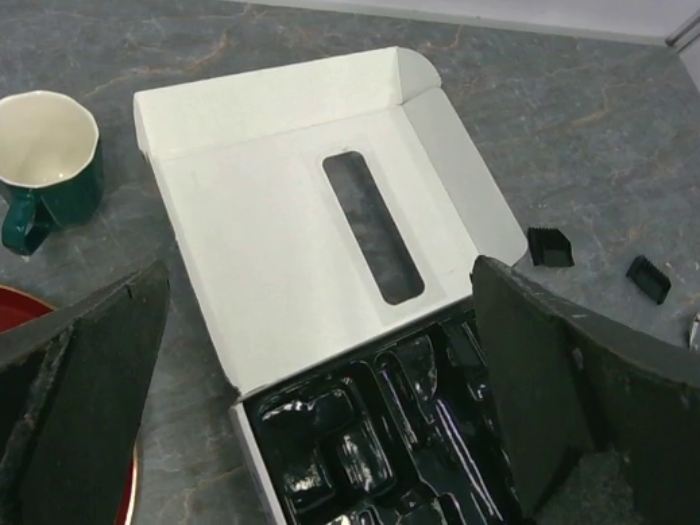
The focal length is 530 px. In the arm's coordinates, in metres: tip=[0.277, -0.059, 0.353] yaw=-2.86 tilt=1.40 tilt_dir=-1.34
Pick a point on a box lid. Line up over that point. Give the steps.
Box lid: pixel (239, 147)
Going straight down, the gripper lands at: (219, 425)
Gap right in the picture ≈ -0.010 m (measured in the arm's xy plane; from this camera angle, the point appears right of the landing spot)
Gap up in the picture ≈ 0.226 m
Picture right, in the arm's axes = (cos(yaw), sin(yaw)) = (cos(-2.86), sin(-2.86)) = (-0.961, -0.278)
Picture up, in the arm's axes = (-sin(yaw), cos(yaw)) = (0.278, -0.961)
Move = gap right × picture right + gap up × picture up = -0.010 × (-0.961, -0.278) + 0.226 × (0.278, -0.961) = (0.072, -0.214) m
Target = tip + move = (0.277, -0.059) + (0.072, -0.214) = (0.349, -0.273) m
Length of the move = √(0.072² + (-0.214)²) = 0.226 m
Lined up already (within 0.02 m)? 0.226 ≥ 0.02, so no
